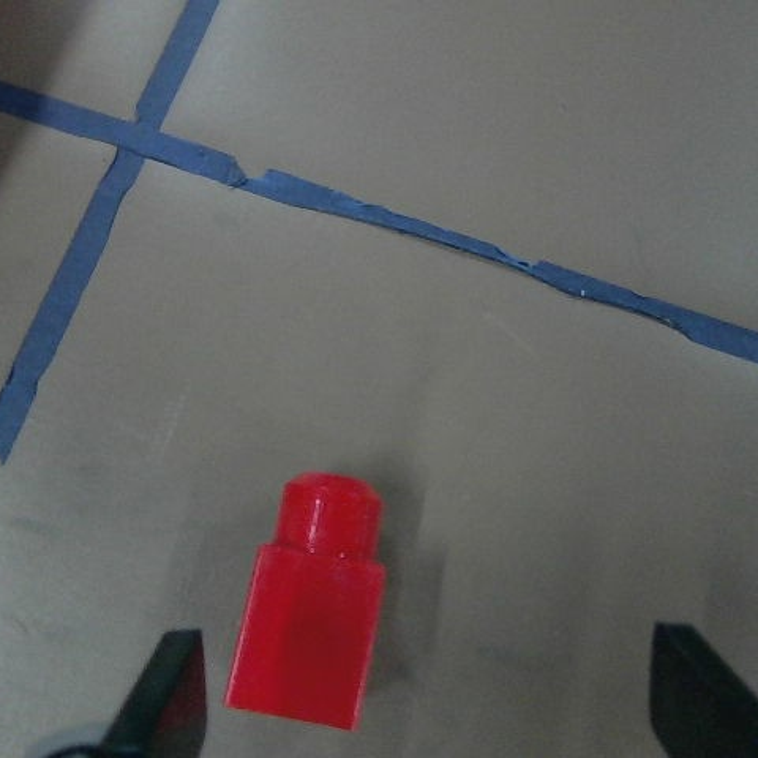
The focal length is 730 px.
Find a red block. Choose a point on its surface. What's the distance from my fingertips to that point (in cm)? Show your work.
Where the fingertips would meet: at (423, 643), depth ~ 16.0 cm
Red block: at (305, 646), depth ~ 16.8 cm
Forward = object depth - fingertip depth = 16.8 - 16.0 = 0.8 cm
Right of the fingertips ~ -2.6 cm
Down from the fingertips ~ 0.4 cm
Total distance = sqrt(forward**2 + right**2 + down**2) = sqrt(0.8**2 + (-2.6)**2 + 0.4**2) = 2.7 cm
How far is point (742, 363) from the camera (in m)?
0.225
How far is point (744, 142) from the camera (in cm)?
24.3
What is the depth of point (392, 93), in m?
0.239
